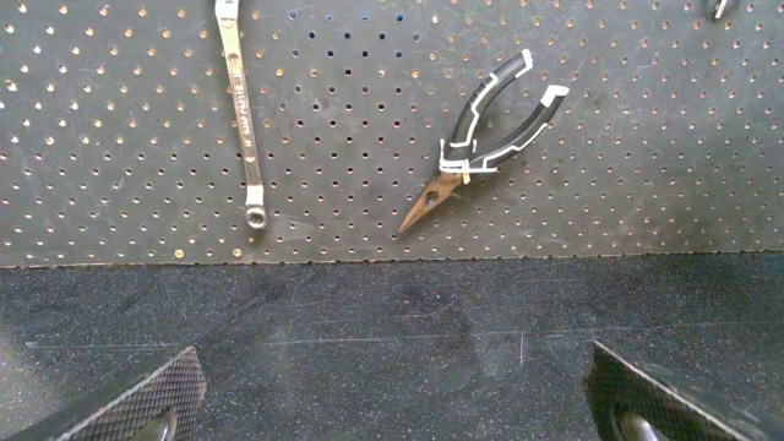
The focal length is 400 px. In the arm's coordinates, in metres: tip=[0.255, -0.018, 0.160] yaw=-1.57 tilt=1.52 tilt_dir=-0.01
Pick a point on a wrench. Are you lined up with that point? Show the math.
Wrench: pixel (245, 110)
Spot straight below the gripper: below the image
Gap right in the image: about -0.117 m
Gap up in the image: about 0.225 m
Image right, in the arm's axes = (cos(yaw), sin(yaw)) = (cos(-1.57), sin(-1.57)) = (0.001, -1.000)
Image up, in the arm's axes = (-sin(yaw), cos(yaw)) = (1.000, 0.001)
Move = gap right * image right + gap up * image up = -0.117 * (0.001, -1.000) + 0.225 * (1.000, 0.001) = (0.225, 0.117) m
Goal = tip + move = (0.255, -0.018) + (0.225, 0.117) = (0.480, 0.099) m
Length of the move = sqrt(0.225^2 + 0.117^2) = 0.254 m
Lined up (within 0.02 m)? 0.254 >= 0.02, so no
